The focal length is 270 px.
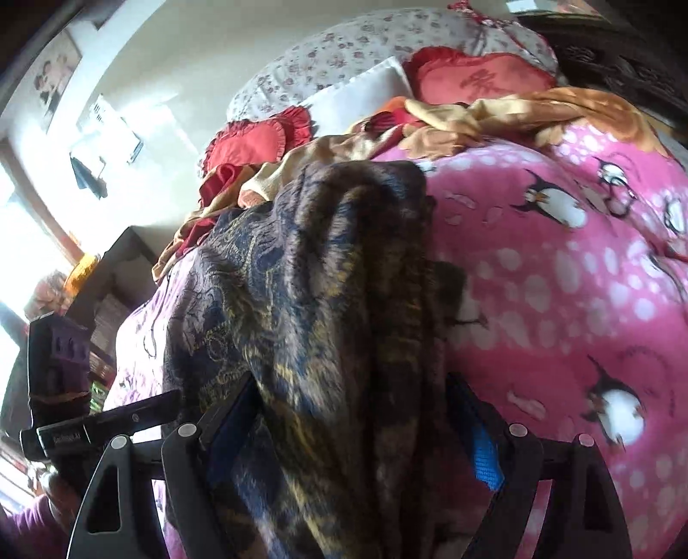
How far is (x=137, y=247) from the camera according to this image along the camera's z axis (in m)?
1.37

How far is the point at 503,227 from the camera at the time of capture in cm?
13.8

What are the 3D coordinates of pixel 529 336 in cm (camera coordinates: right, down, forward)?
(9.4, 1.6, 11.1)

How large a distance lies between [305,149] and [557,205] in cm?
27.7

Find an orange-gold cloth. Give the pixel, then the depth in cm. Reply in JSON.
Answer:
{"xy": [516, 112], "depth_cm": 21.8}

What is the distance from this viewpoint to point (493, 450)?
0.06 metres

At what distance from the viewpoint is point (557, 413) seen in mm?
87

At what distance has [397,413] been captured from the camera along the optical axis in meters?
0.08

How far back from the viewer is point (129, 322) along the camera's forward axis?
0.41 meters

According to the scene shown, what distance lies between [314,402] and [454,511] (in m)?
0.08

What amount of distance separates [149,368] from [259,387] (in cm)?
32.2

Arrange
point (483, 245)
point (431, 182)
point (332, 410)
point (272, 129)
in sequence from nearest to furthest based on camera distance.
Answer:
point (332, 410), point (483, 245), point (431, 182), point (272, 129)

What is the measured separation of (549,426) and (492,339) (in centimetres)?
5.3

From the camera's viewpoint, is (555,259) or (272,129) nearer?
(555,259)

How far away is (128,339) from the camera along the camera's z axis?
0.37 metres

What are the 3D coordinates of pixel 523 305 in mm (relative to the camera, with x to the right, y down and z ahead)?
(95, 0, 120)

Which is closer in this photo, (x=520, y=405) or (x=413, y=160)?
(x=520, y=405)

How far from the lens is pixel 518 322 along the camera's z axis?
115mm
